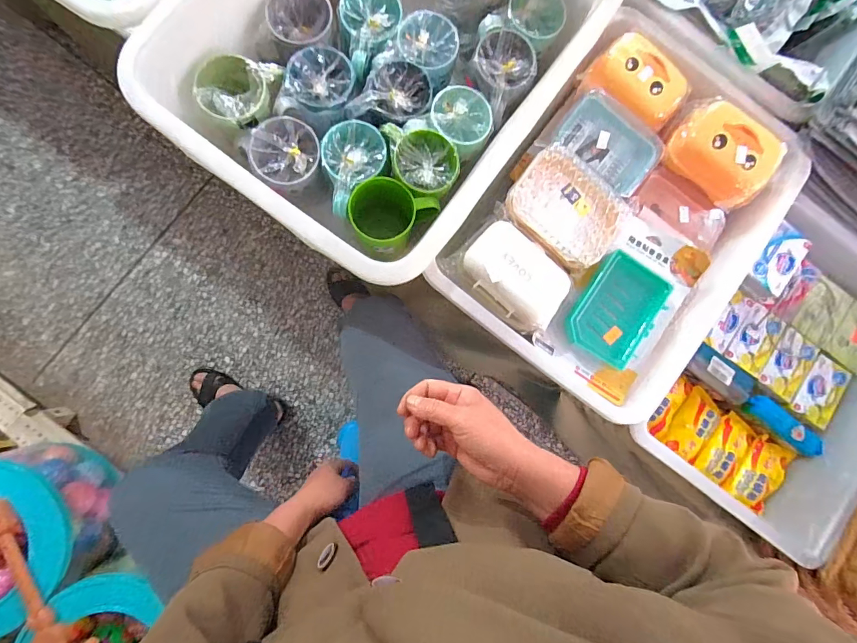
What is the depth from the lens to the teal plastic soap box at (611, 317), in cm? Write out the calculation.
Opposite edges: (647, 266), (589, 355)
True size parallel to the image plane ≈ 12.9 cm
Apparent size = √((647 − 589)² + (355 − 266)²) = 106 px
Focal length ≈ 410 px
Depth = focal length × true size / apparent size = 410 × 12.9 / 106 = 49.9 cm
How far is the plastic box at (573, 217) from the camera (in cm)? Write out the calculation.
Opposite edges: (524, 169), (611, 247)
True size parallel to the image plane ≈ 13.9 cm
Apparent size = √((611 − 524)² + (247 − 169)²) = 117 px
Depth = focal length × true size / apparent size = 410 × 13.9 / 117 = 48.7 cm
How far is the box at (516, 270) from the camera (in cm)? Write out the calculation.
Opposite edges: (477, 238), (554, 316)
True size parallel to the image plane ≈ 13.1 cm
Apparent size = √((554 − 477)² + (316 − 238)²) = 110 px
Depth = focal length × true size / apparent size = 410 × 13.1 / 110 = 48.8 cm
